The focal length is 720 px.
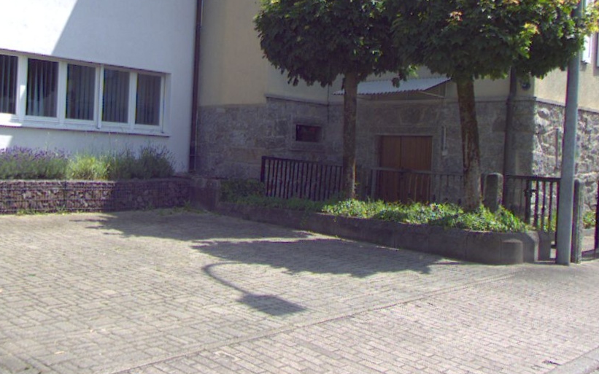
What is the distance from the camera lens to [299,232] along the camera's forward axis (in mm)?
10446

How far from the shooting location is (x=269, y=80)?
543 inches

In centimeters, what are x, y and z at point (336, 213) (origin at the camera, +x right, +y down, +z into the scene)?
(50, 36, 1094)

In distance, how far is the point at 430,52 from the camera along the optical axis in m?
9.04

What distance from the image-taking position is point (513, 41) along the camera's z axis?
8801 mm

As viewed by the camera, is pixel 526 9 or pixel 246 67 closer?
pixel 526 9

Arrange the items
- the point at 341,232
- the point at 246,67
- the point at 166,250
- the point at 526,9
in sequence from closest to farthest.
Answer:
the point at 166,250, the point at 526,9, the point at 341,232, the point at 246,67

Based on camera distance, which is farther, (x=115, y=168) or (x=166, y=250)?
(x=115, y=168)

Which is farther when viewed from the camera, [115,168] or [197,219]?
[115,168]

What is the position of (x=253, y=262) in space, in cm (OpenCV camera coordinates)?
(-51, 78, 790)

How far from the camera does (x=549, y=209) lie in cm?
1068

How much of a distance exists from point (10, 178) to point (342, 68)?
16.7ft

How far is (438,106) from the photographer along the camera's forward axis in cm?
1376

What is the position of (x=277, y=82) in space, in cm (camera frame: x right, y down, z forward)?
(-44, -192, 1397)

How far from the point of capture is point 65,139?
1239cm

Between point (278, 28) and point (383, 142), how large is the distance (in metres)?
4.69

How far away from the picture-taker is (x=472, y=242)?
377 inches

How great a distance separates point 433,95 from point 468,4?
4.93 meters

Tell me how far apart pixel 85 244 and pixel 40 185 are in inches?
108

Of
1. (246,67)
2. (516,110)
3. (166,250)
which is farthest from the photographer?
(246,67)

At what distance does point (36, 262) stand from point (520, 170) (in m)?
8.69

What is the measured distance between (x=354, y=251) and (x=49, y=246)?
12.2 feet

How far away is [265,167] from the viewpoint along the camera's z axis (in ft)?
45.0
